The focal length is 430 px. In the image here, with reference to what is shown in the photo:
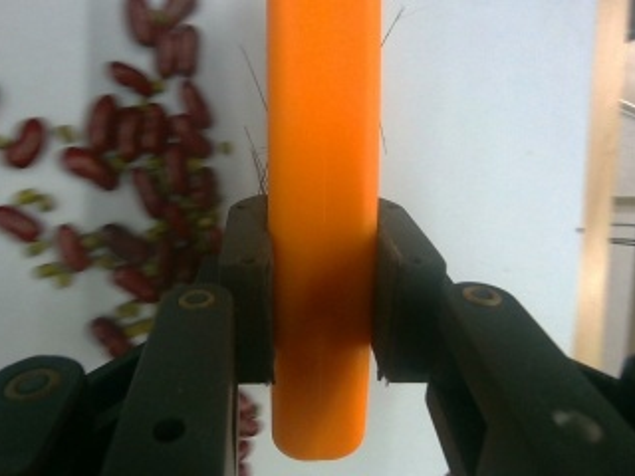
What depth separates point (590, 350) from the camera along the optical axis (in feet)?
1.246

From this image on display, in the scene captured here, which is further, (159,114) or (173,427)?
(159,114)

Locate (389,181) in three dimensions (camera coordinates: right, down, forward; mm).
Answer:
(32, -25, 196)

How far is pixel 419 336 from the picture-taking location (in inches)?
2.91

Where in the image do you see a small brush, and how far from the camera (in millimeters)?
[322, 199], 74 millimeters

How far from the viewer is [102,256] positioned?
4.91 inches

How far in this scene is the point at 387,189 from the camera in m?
0.196

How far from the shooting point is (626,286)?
4.116ft

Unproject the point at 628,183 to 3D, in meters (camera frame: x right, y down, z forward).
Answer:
(1.333, -0.235, 1.967)

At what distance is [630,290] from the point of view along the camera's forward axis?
48.74 inches

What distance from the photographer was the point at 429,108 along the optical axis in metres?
0.208

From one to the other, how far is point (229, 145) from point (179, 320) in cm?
10.0

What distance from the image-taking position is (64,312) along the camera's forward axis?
0.395 feet

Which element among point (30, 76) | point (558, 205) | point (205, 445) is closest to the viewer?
point (205, 445)

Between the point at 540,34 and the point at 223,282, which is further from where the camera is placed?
the point at 540,34

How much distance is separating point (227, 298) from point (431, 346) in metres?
0.036

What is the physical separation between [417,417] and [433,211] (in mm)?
104

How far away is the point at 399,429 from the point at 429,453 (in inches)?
1.21
